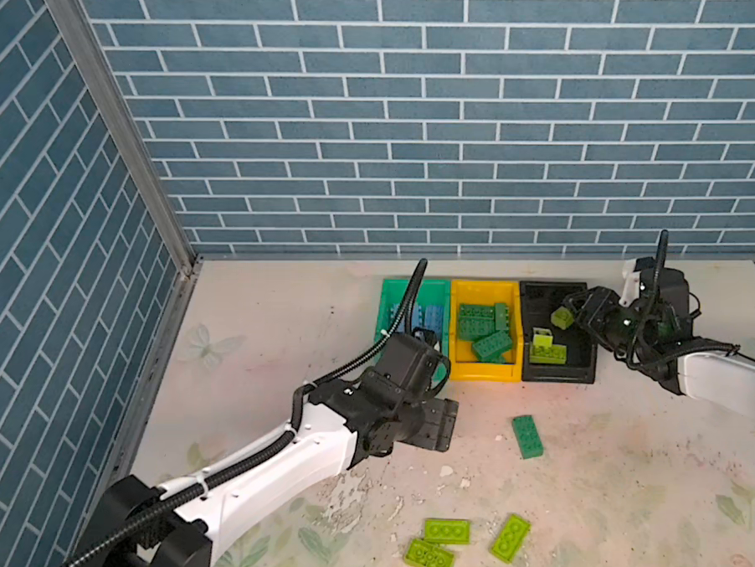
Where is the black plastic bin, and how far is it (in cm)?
(543, 300), 115.6 cm
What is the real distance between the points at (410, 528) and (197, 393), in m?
0.447
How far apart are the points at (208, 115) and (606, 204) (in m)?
0.727
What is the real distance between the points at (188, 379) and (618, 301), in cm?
73.0
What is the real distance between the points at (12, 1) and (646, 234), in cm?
107.8
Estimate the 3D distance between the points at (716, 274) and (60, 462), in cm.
117.9
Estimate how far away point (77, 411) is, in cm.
91.8
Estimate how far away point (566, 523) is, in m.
0.900
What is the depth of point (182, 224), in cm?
120.9
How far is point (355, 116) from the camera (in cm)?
102.9
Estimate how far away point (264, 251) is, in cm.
126.7
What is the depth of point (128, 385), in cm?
107.5
